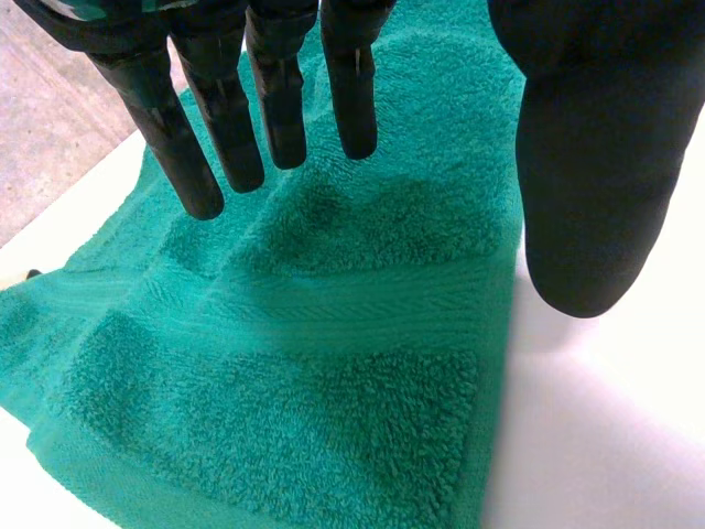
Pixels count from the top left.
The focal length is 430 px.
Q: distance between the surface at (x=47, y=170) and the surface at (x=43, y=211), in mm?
61 millimeters

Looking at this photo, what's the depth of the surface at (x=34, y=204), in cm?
63.7 centimeters

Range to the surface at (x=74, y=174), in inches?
26.0 inches

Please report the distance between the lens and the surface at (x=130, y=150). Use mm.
605 millimeters

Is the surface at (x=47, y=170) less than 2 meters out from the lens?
yes

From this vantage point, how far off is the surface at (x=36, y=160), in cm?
62.7 centimeters

